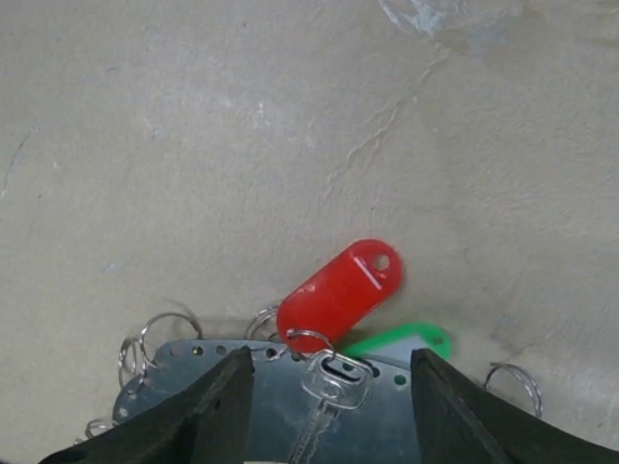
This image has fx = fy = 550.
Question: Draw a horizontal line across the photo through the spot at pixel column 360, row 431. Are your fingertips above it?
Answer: Yes.

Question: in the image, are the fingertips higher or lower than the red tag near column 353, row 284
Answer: Lower.

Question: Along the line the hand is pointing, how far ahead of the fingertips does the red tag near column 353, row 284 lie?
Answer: Approx. 0.040 m.

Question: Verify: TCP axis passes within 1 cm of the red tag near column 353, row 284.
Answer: no

